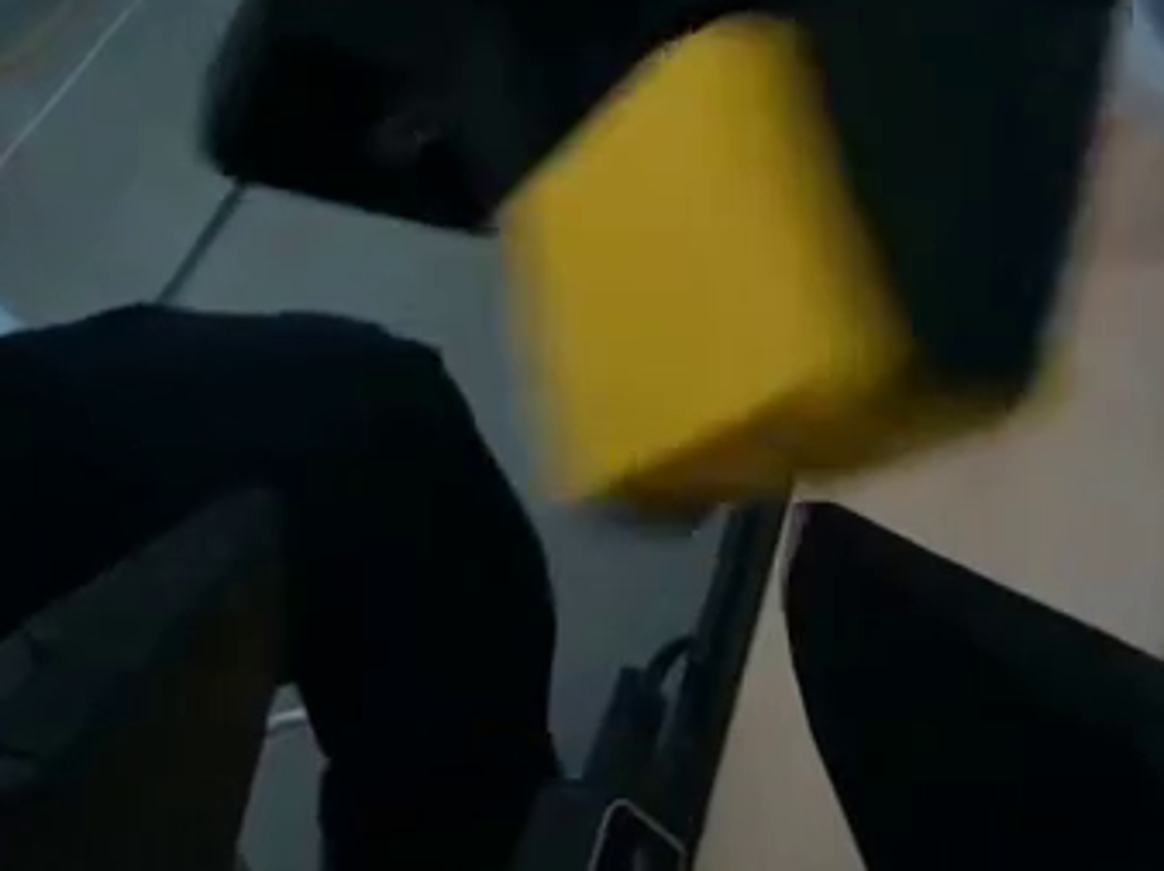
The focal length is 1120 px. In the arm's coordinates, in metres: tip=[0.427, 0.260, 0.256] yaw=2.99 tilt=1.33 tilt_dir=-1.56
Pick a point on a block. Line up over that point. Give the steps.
Block: pixel (714, 266)
Where the gripper would land: below the picture
Offset right in the picture ~ 0.027 m
Offset up in the picture ~ 0.001 m
Picture right, in the arm's axes = (cos(yaw), sin(yaw)) = (cos(2.99), sin(2.99)) = (-0.989, 0.151)
Picture up, in the arm's axes = (-sin(yaw), cos(yaw)) = (-0.151, -0.989)
Move = offset right * picture right + offset up * picture up = 0.027 * (-0.989, 0.151) + 0.001 * (-0.151, -0.989) = (-0.027, 0.003) m
Goal = tip + move = (0.427, 0.260) + (-0.027, 0.003) = (0.400, 0.263) m
Length of the move = sqrt((-0.027)**2 + 0.003**2) = 0.027 m
Lined up before moving (within 0.02 m)? 0.027 >= 0.02, so no
